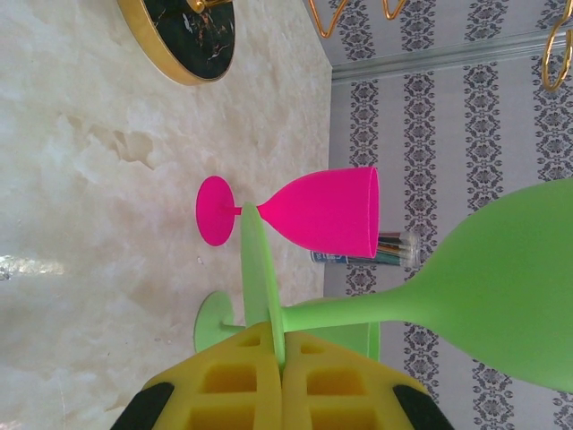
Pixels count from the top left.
What's the depth to point column 79, row 30? Answer in a sentence. -> The camera is 227 mm from point column 79, row 30.
Estimate the distance from the camera to point column 330, row 43. Tell me briefly. -> Somewhere near 832 mm.
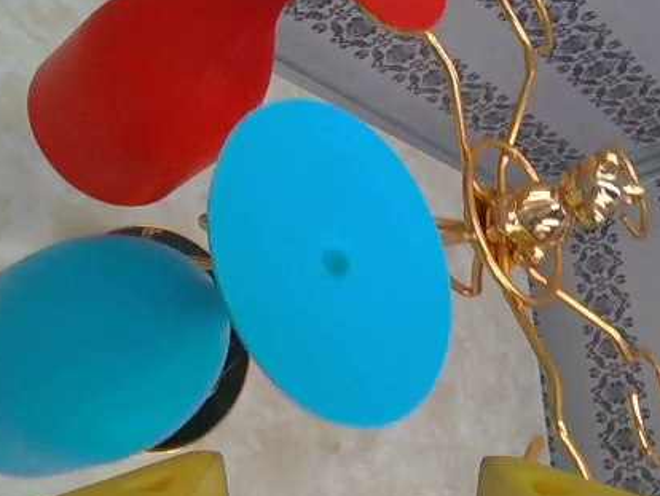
What's the depth to point column 129, row 373? Answer in a sentence. -> The camera is 177 mm from point column 129, row 373.
Estimate the distance from the camera to point column 31, row 255. Tell me briefly. -> Somewhere near 201 mm.
